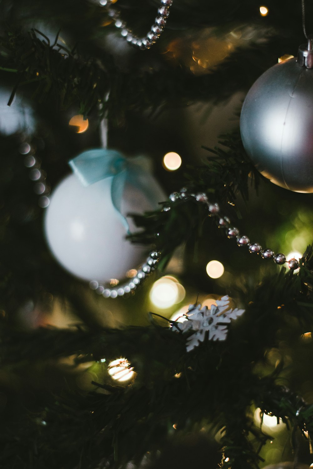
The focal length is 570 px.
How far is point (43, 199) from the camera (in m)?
0.47
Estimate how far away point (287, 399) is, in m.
0.31
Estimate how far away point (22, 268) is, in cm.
46.5
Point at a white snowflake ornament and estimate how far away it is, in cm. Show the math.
Location: (207, 322)
Opposite edges: (174, 330), (244, 310)
Size in pixels = sqrt((244 - 174)**2 + (330 - 310)**2) = 73 px
Actual size ~ 4.0 cm
Distance = focal length * actual size / size in pixels = 570 * 4.0 / 73 = 31.2 cm
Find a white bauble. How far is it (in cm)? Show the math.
Location: (95, 228)
Opposite edges: (56, 258), (156, 182)
Size in pixels = sqrt((156 - 56)**2 + (258 - 182)**2) = 126 px
Actual size ~ 8.4 cm
Distance = focal length * actual size / size in pixels = 570 * 8.4 / 126 = 38.0 cm
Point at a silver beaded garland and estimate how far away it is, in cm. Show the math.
Location: (232, 229)
Opposite edges: (173, 192), (295, 269)
Size in pixels = sqrt((295 - 173)**2 + (269 - 192)**2) = 144 px
Actual size ~ 8.0 cm
Distance = focal length * actual size / size in pixels = 570 * 8.0 / 144 = 31.7 cm
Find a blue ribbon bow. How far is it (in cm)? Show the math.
Location: (118, 173)
Opposite edges: (75, 157), (161, 196)
Size in pixels = sqrt((161 - 75)**2 + (196 - 157)**2) = 94 px
Actual size ~ 6.4 cm
Distance = focal length * actual size / size in pixels = 570 * 6.4 / 94 = 38.8 cm
